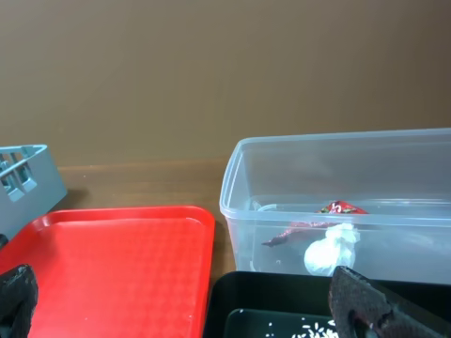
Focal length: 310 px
Is the black tray located at (291,294) within a radius of 100 millimetres around the gripper fingertips? Reply YES or NO.
NO

How much further along its pointing direction must the tool tip go to reach the level of the red tray located at (117,259) in mm? Tell me briefly.
About 236 millimetres.

lateral offset of the red tray located at (117,259) from the gripper fingers in mm? Tell me briefly.
86 millimetres left, more or less.

